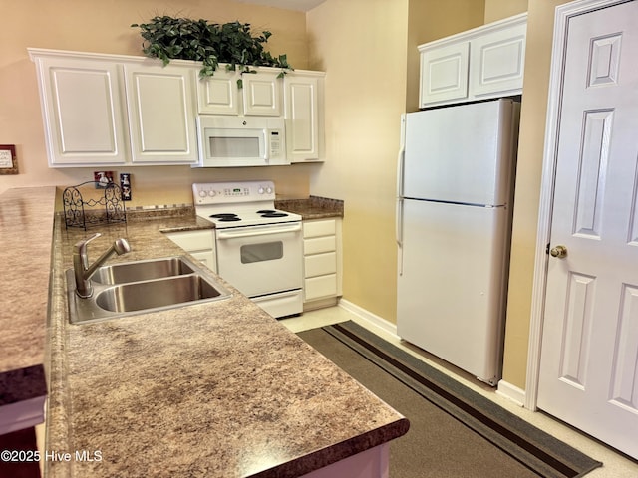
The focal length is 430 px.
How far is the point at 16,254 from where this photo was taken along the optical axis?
0.89 metres

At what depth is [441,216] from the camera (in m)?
2.69

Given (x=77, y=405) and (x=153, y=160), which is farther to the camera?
(x=153, y=160)

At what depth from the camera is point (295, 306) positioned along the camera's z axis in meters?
3.76

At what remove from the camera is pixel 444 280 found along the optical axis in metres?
2.74

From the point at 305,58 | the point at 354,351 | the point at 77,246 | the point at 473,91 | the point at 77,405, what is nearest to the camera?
the point at 77,405

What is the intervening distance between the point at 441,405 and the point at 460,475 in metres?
0.53

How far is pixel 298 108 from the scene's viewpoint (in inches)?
148

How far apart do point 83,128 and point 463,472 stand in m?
3.12

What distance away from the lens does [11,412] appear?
43 cm

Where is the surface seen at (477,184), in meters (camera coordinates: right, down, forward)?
(0.90, -0.31, 2.44)

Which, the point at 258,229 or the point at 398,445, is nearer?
the point at 398,445

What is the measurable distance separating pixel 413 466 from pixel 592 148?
5.46 ft

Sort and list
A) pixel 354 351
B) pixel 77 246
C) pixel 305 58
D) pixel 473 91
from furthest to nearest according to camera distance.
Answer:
pixel 305 58 > pixel 354 351 > pixel 473 91 > pixel 77 246

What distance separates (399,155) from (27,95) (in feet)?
8.84

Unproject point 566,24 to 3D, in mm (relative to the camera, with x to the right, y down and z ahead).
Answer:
(1145, -993, 1970)

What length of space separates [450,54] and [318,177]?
179 centimetres

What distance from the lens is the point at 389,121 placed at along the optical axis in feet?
10.3

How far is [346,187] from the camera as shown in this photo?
3.73 meters

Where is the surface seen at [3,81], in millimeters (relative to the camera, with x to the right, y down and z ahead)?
(-2212, -1108, 2988)

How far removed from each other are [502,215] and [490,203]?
0.10 metres

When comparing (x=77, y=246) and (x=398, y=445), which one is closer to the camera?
(x=77, y=246)

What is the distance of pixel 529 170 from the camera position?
2219 mm
